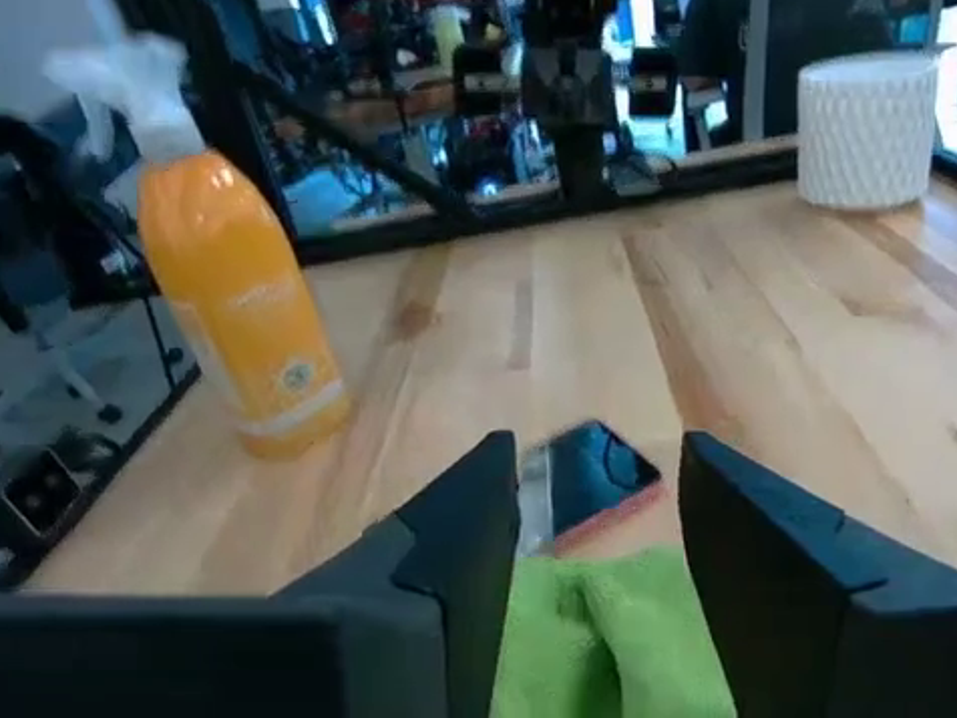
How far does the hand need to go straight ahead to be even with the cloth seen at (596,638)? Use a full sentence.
The approach-axis offset between the TCP and the cloth seen at (596,638) is 11.0 centimetres.
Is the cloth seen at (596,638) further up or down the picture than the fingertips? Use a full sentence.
In the picture, the cloth seen at (596,638) appears further down.
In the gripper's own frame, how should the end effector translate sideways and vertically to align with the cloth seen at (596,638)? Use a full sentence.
In the gripper's frame, pointing the fingers straight at the cloth seen at (596,638) calls for a shift of 0.7 centimetres right and 14.4 centimetres down.
